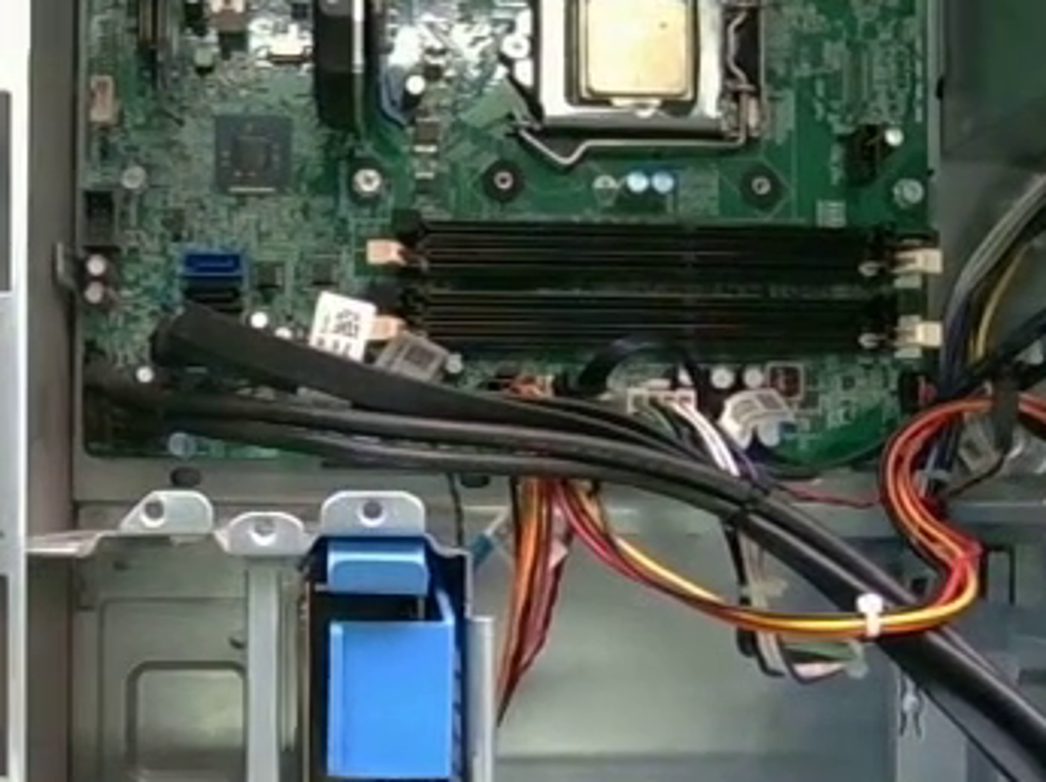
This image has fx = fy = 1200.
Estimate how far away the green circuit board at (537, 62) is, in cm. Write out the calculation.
True size ≈ 24.4 cm
Edges: (86, 62), (929, 62)
Size in pixels = 929 − 86 = 843 px
Distance from the camera = focal length × true size ÷ size in pixels = 1200 × 24.4 ÷ 843 = 34.7 cm
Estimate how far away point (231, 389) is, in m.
0.286
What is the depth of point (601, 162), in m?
0.342
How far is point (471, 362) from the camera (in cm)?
33.7
